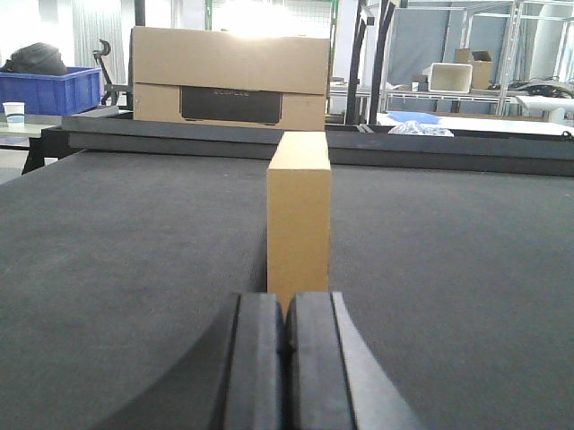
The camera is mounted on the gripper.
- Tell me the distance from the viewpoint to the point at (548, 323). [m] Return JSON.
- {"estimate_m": 0.436}
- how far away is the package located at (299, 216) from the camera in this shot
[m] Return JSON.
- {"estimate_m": 0.365}
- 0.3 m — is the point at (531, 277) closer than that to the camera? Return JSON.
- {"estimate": false}
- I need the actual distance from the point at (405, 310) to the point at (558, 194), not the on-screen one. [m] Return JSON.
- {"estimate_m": 0.639}
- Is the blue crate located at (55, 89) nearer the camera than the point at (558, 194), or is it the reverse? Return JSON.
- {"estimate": "point at (558, 194)"}
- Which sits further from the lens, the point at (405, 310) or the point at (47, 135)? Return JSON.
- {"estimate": "point at (47, 135)"}
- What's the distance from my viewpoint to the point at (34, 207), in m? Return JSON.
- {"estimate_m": 0.679}
